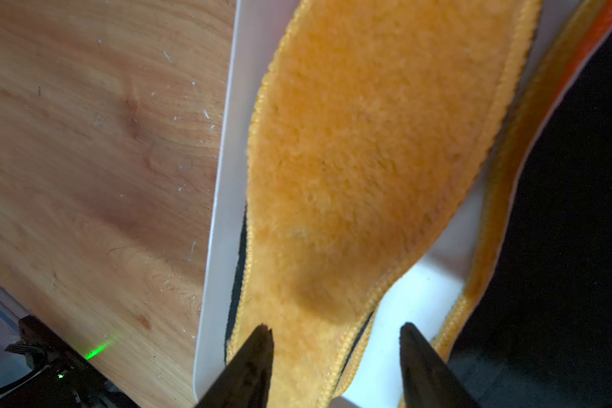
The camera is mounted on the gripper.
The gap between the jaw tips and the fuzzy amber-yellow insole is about 87 millimetres.
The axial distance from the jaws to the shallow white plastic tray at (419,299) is 29 millimetres.
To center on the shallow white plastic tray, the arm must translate right.
